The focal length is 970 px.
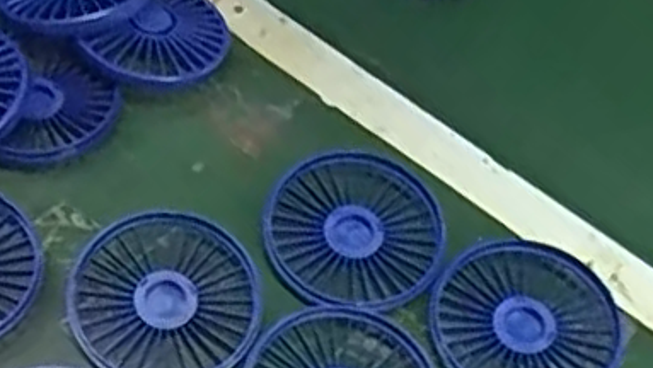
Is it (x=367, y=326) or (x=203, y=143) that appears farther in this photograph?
(x=203, y=143)

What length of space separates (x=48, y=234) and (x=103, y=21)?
0.12 meters

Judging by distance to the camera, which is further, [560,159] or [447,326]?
[560,159]

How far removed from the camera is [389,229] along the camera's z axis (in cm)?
48.7

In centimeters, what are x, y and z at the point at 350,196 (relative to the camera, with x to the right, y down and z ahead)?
(1.2, 0.7, 49.4)

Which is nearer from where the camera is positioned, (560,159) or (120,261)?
(120,261)

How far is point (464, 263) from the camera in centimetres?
47.7

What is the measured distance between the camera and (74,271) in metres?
0.44

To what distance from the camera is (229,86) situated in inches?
21.12

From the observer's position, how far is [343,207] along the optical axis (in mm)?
489

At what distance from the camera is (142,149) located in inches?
19.74

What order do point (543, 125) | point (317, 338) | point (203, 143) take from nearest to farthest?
point (317, 338)
point (203, 143)
point (543, 125)

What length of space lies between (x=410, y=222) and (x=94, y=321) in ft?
0.54

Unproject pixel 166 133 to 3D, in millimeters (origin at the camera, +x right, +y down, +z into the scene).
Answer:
(-85, -27, 510)

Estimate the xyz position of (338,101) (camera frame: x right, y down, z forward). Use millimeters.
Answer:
(6, -45, 547)

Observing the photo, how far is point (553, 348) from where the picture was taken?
465 millimetres

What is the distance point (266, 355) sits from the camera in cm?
43.3

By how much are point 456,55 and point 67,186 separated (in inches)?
18.49

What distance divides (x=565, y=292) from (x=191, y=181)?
193mm

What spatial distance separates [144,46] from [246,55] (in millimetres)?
62

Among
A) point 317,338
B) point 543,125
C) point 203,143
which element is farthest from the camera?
point 543,125

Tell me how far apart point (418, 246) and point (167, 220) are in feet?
0.41

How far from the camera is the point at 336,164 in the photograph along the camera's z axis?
19.80 inches
